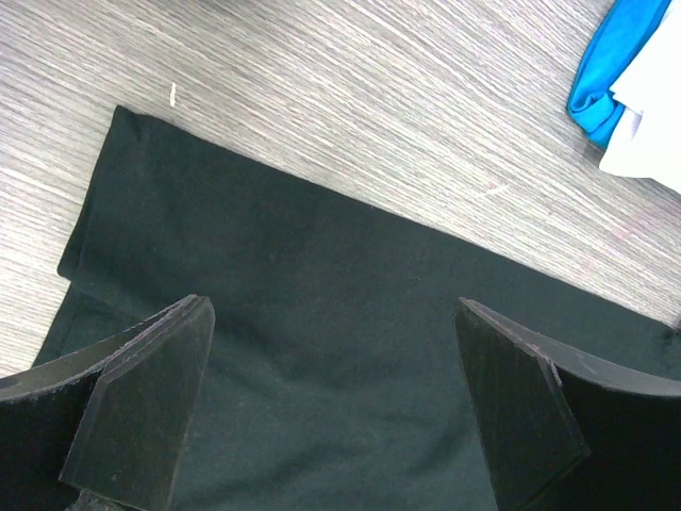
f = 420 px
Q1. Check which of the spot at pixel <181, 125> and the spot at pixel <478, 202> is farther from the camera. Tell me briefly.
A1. Farther: the spot at pixel <478, 202>

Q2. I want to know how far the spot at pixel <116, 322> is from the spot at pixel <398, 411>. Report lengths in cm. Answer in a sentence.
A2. They're about 16.6 cm apart.

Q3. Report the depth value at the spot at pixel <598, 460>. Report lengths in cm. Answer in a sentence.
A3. It's roughly 6.9 cm from the lens.

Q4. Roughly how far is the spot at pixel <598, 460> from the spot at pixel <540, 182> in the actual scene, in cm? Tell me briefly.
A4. 22.6 cm or so.

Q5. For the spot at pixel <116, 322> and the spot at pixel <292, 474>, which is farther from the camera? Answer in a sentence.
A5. That's the spot at pixel <292, 474>.

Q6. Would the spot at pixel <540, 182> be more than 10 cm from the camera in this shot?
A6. yes

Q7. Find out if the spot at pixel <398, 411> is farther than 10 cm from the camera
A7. yes

